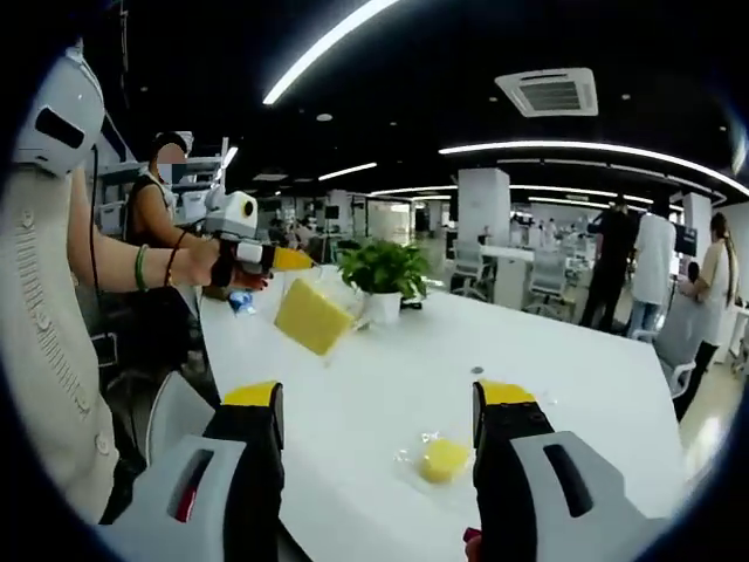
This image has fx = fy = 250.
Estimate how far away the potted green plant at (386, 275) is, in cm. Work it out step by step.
Physical span: about 25.6 cm
Edges: (364, 291), (421, 253)
Span in pixels = sqrt((421 - 364)^2 + (291 - 253)^2) = 69 px
Depth = focal length * physical span / span in pixels = 250 * 25.6 / 69 = 92.8 cm
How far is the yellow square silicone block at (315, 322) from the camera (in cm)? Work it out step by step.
Physical span: about 8.6 cm
Edges: (283, 298), (338, 339)
Span in pixels = sqrt((338 - 283)^2 + (339 - 298)^2) = 69 px
Depth = focal length * physical span / span in pixels = 250 * 8.6 / 69 = 31.2 cm
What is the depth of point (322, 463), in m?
0.342
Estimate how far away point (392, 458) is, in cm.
35.9
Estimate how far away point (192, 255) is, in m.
0.288
